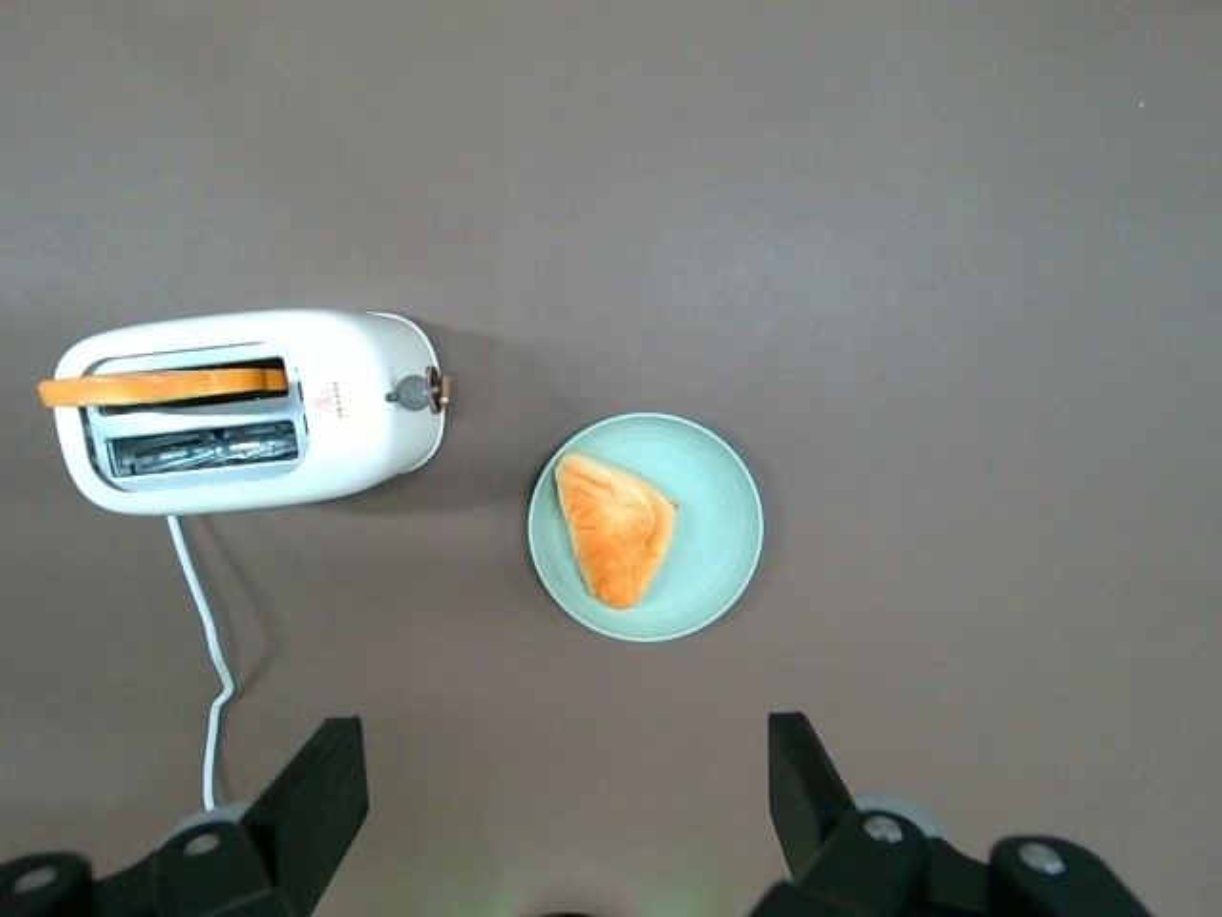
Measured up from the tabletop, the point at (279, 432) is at 14.9 cm.
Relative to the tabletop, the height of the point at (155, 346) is 16.0 cm.
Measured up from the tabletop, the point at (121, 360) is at 15.8 cm.
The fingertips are 49.1 cm off the tabletop.
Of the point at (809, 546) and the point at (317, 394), the point at (317, 394) is higher.
